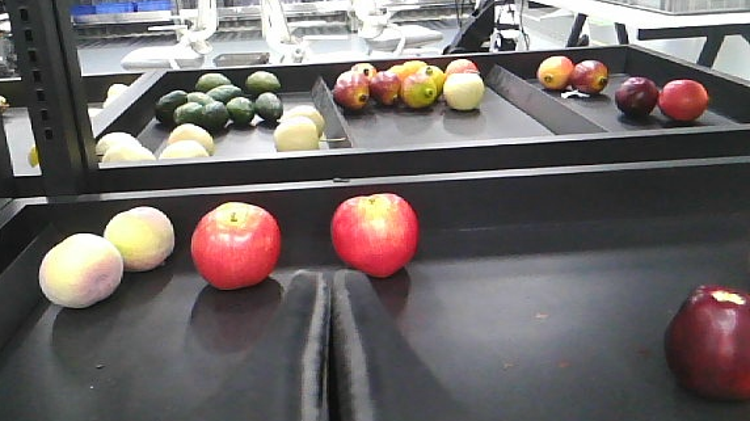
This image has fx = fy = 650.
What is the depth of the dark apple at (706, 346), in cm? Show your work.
Actual size ≈ 8.4 cm
Edges: (706, 285), (706, 396)
Apparent size = 396 - 285 = 111 px
Distance = focal length · actual size / apparent size = 650 · 8.4 / 111 = 49.2 cm
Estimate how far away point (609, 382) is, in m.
0.54
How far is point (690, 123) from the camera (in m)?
1.19
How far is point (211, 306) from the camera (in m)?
0.69
